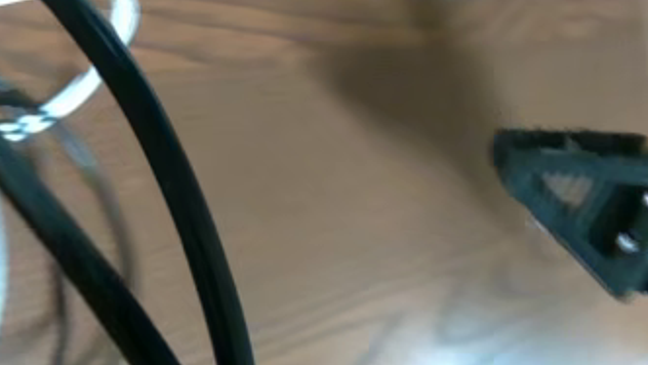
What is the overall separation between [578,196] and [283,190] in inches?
6.13

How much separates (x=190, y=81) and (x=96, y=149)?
0.224 feet

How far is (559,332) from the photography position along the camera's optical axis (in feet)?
2.052

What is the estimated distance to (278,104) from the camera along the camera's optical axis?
377 mm

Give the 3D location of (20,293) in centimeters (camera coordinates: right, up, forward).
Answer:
(-12.9, -4.7, 25.4)

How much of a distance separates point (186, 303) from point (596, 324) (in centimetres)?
52.2

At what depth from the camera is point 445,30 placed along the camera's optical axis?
524mm

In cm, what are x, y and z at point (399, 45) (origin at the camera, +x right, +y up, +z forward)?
(5.2, 9.9, 47.4)

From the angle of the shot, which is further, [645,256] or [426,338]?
[426,338]

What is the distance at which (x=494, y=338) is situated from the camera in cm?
53.7

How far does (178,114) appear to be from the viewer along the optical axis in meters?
0.324

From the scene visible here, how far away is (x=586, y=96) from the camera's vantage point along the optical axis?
72.1 centimetres

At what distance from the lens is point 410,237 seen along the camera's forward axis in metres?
0.464

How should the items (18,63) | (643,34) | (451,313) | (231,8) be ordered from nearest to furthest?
(18,63) < (231,8) < (451,313) < (643,34)

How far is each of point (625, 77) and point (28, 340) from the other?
76.8 cm

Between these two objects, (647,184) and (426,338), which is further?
(426,338)

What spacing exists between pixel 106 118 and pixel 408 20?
0.269 meters

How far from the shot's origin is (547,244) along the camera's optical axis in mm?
624

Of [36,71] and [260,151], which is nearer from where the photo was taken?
[36,71]

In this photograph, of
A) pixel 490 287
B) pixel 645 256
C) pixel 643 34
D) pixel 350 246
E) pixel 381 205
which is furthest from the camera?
pixel 643 34

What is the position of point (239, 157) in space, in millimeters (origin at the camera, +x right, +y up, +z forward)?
(-48, 14, 351)

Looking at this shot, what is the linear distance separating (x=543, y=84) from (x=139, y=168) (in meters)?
0.463

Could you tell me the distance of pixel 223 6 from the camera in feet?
1.158
